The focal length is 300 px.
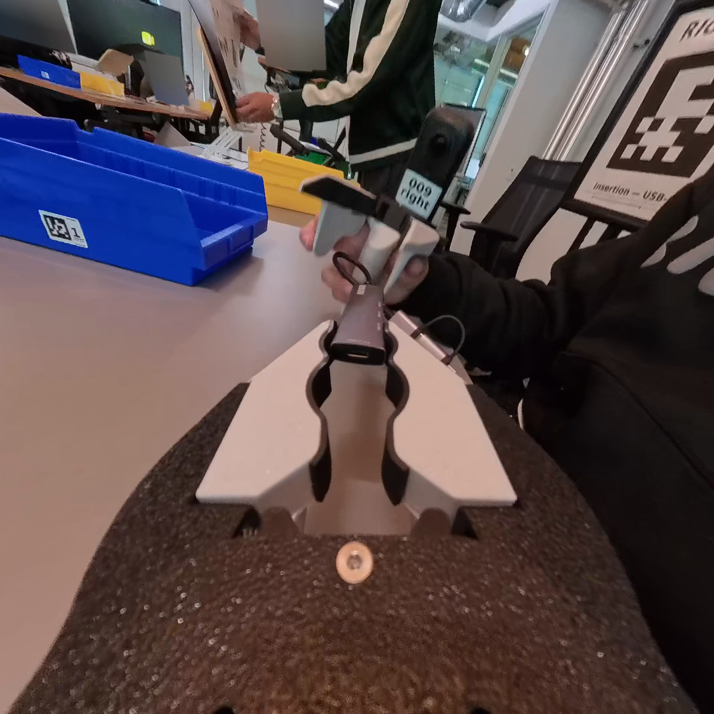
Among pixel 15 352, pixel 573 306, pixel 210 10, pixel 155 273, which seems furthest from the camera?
pixel 210 10

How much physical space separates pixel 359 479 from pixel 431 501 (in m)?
0.14

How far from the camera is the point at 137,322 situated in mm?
271

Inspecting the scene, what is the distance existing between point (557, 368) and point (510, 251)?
3.986 feet

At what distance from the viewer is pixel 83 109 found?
7.703 feet

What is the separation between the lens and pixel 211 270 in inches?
14.66

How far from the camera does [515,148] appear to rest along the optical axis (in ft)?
11.21

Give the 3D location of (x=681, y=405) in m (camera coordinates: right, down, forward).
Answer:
(0.225, 0.034, 0.208)

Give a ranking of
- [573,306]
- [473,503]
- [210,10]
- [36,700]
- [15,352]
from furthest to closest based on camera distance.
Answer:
1. [210,10]
2. [573,306]
3. [15,352]
4. [473,503]
5. [36,700]

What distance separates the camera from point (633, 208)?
20.48 inches

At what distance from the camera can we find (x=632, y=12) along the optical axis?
2622 mm

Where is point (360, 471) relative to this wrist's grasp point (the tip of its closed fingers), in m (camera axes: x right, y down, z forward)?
(0.002, 0.093, 0.052)

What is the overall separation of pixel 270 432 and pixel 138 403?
0.18 meters

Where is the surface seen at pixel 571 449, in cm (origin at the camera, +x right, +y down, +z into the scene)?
(18.8, 8.1, 26.4)

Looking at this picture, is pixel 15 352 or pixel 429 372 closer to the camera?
pixel 429 372

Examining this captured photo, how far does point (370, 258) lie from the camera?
0.892ft

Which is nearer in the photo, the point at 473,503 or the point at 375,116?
the point at 473,503

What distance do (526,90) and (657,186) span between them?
152.20 inches

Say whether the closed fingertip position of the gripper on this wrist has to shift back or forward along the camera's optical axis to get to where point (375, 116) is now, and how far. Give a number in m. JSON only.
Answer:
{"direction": "forward", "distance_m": 0.897}

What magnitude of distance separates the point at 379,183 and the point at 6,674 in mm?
1349

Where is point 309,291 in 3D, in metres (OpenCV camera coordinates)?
(-0.065, -0.090, 0.412)

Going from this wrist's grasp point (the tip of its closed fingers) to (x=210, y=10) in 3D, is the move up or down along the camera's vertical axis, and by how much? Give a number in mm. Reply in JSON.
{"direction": "up", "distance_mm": 995}

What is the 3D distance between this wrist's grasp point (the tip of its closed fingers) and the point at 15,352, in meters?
0.25

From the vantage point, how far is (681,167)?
460 mm

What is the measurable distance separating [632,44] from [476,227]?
332.4 centimetres

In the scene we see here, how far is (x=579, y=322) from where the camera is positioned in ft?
1.20

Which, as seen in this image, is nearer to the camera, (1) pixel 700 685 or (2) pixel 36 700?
(2) pixel 36 700
